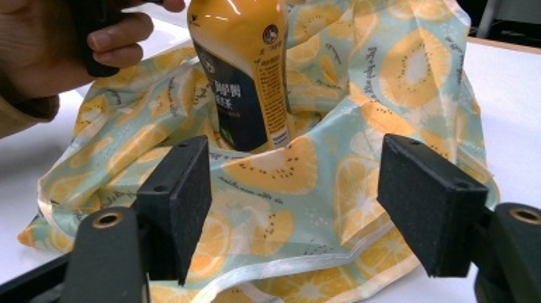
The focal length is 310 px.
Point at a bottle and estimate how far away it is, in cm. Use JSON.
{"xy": [243, 56], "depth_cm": 17.3}
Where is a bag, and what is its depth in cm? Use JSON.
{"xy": [394, 72], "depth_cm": 19.8}
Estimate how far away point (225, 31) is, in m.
0.163
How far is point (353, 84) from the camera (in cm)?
21.2
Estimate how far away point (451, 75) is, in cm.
17.8
